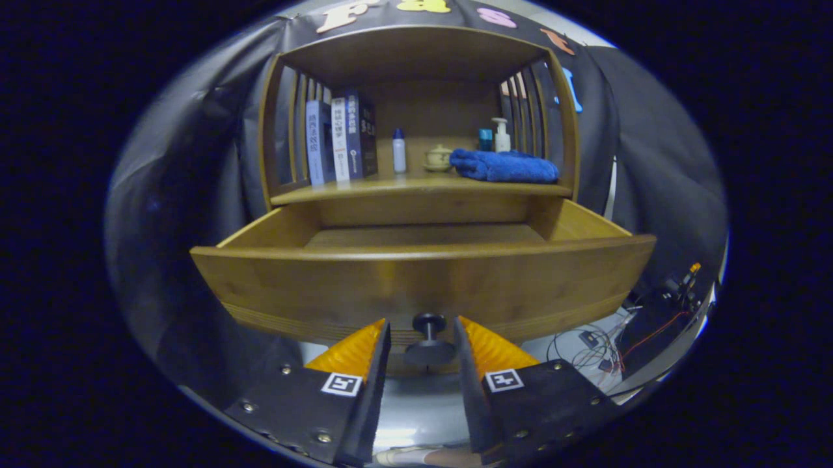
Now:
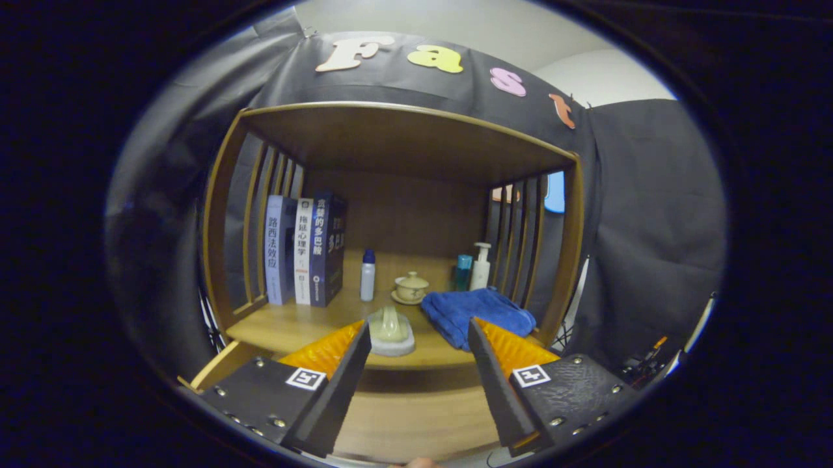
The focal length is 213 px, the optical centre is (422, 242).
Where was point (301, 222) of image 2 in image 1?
[336, 114]
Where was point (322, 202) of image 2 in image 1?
[352, 97]
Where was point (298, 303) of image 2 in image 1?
[338, 180]
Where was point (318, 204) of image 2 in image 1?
[349, 98]
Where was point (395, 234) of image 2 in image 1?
[420, 123]
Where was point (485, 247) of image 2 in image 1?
[502, 121]
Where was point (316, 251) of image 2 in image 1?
[351, 130]
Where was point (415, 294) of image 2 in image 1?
[443, 159]
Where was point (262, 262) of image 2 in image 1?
[305, 151]
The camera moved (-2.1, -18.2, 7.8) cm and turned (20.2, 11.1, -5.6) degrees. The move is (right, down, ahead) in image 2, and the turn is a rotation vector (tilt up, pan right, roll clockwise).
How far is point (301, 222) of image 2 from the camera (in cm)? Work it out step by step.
Same point in image 1: (336, 114)
Lens distortion: too large to triangulate
Estimated depth ≈ 38.1 cm
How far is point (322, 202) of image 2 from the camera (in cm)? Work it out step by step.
Same point in image 1: (352, 97)
Lens distortion: too large to triangulate
Estimated depth ≈ 38.6 cm
